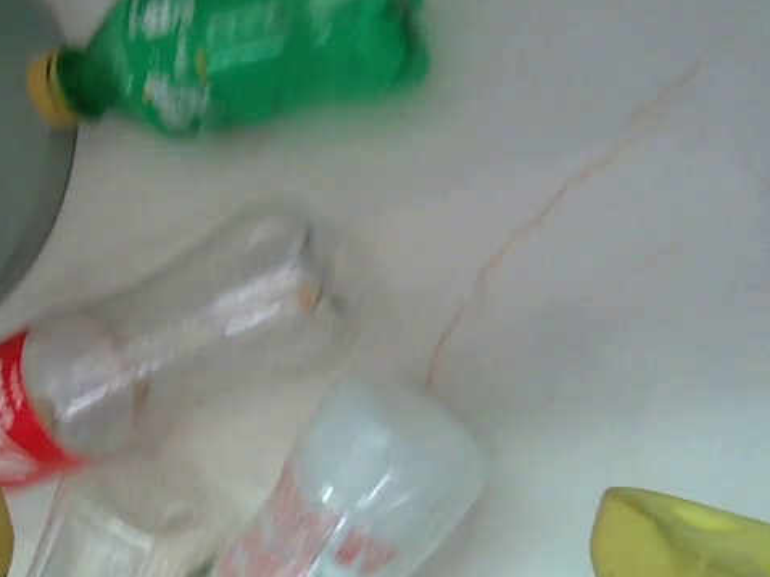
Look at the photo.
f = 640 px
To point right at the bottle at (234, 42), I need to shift 23 mm to the left and 52 mm up.
